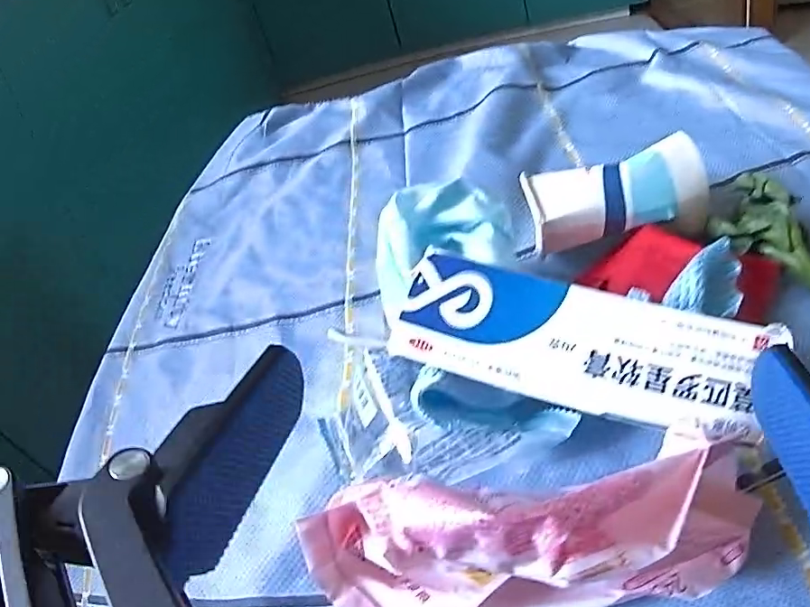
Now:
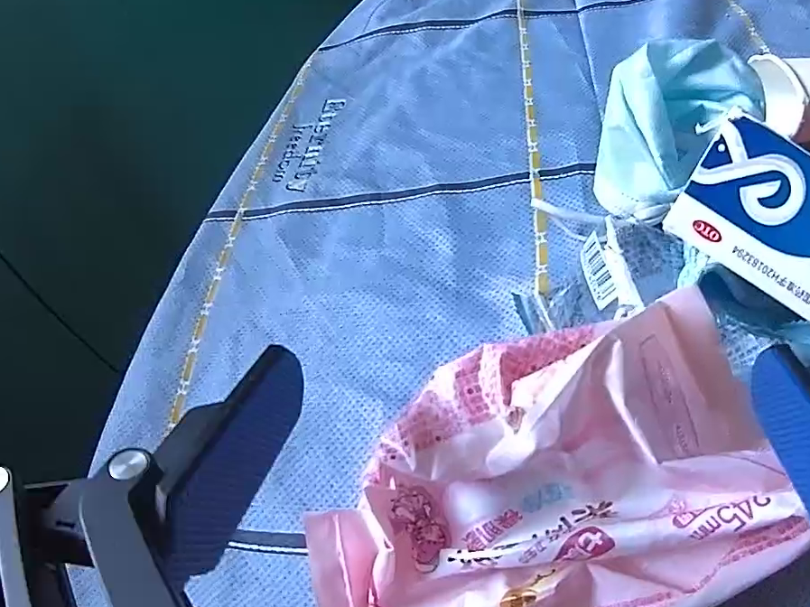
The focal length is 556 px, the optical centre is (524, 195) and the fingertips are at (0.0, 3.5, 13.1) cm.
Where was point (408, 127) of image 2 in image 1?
[257, 264]
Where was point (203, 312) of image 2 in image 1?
[108, 433]
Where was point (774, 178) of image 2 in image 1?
[464, 291]
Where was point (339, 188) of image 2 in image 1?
[203, 322]
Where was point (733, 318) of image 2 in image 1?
[474, 423]
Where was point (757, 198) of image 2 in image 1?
[454, 309]
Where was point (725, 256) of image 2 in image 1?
[439, 360]
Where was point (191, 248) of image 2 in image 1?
[96, 381]
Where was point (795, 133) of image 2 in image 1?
[536, 248]
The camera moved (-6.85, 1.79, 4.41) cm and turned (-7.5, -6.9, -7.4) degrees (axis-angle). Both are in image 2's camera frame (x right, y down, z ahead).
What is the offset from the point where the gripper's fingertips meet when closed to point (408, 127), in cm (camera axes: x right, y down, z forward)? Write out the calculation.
Match in image 1: (257, 264)
Lens distortion: too large to triangulate
Depth by eye ≈ 30.0 cm
Right of the camera = (x − centre x) × depth ÷ focal length = (408 − 524) × 30.0 ÷ 556 = -6.3 cm
Down from the camera = (y − centre y) × depth ÷ focal length = (127 − 195) × 30.0 ÷ 556 = -3.7 cm
From the fingertips = (right, down, depth) − fingertips = (-6.3, -3.7, 30.0) − (0.0, 3.5, 13.1) = (-6.3, -7.2, 16.9) cm
If I closed now, would that point be between the fingertips? no
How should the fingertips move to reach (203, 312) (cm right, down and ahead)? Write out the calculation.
Match in image 1: (108, 433)
Lens distortion: too large to triangulate
Depth by eye ≈ 21.8 cm
Right of the camera ≈ -14.6 cm
Down from the camera ≈ 5.4 cm
From the fingertips = (right, down, depth) − fingertips = (-14.6, 5.4, 21.8) − (0.0, 3.5, 13.1) = (-14.6, 1.9, 8.7) cm
If I closed now, would that point be between the fingertips? no
